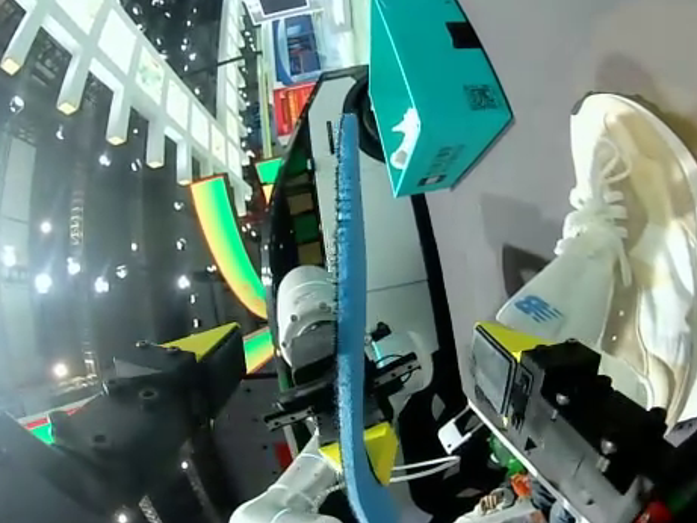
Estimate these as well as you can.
The point at column 194, row 82 is at a depth of 21.0 feet.
Along the camera's viewing axis, the point at column 79, row 215 is 13.0 feet out.
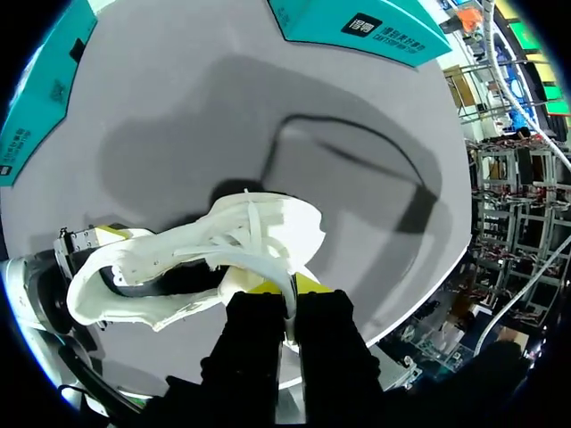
The point at column 243, row 189 is at a depth of 0.7 feet.
Along the camera's viewing axis, the point at column 287, row 61 is 0.7 feet out.
